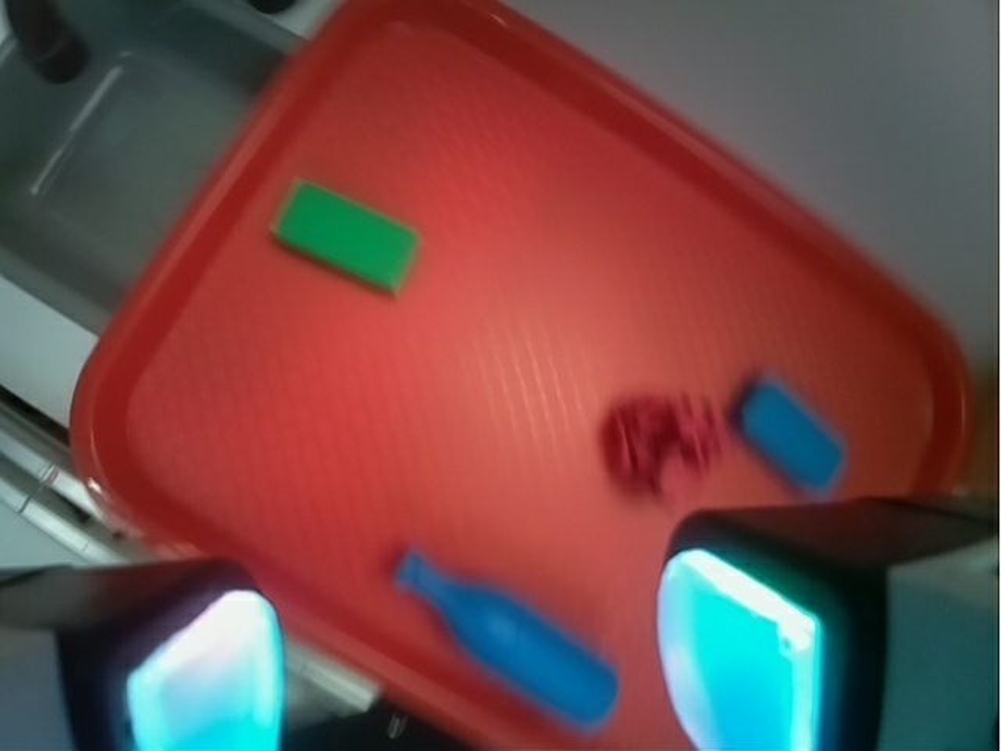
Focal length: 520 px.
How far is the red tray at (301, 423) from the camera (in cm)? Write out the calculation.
True span ~ 29.9 cm
Edge pixels: (355, 666), (707, 143)
Apparent span = sqrt((707 - 355)**2 + (666 - 143)**2) = 630 px
Distance from the camera = focal length * true span / apparent span = 520 * 29.9 / 630 = 24.7 cm
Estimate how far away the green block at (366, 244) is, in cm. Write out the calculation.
True span ~ 6.2 cm
Edge pixels: (285, 207), (410, 265)
Apparent span = sqrt((410 - 285)**2 + (265 - 207)**2) = 138 px
Distance from the camera = focal length * true span / apparent span = 520 * 6.2 / 138 = 23.4 cm
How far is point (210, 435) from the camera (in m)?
0.229
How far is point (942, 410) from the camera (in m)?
0.273
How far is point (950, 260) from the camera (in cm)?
27.1
